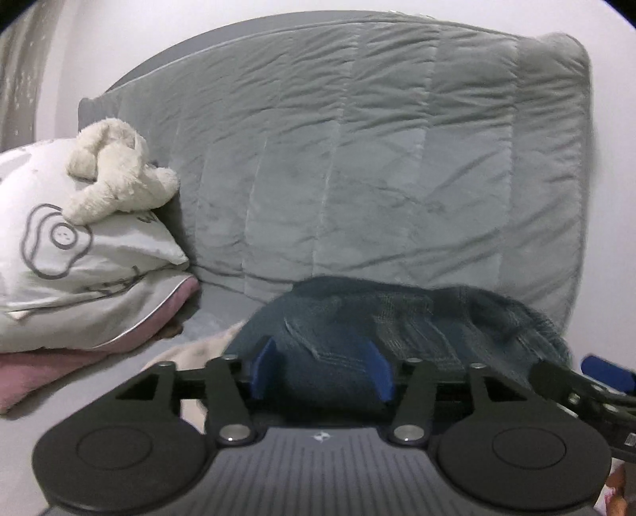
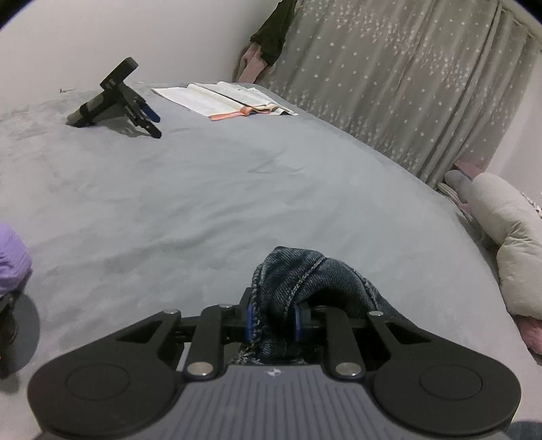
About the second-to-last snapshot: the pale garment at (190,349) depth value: 27 centimeters
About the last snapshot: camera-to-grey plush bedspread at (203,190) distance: 36 centimeters
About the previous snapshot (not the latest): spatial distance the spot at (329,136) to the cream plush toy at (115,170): 41 centimeters
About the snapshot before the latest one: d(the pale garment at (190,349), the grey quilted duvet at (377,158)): 34 centimeters
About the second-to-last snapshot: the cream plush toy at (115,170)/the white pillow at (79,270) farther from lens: the cream plush toy
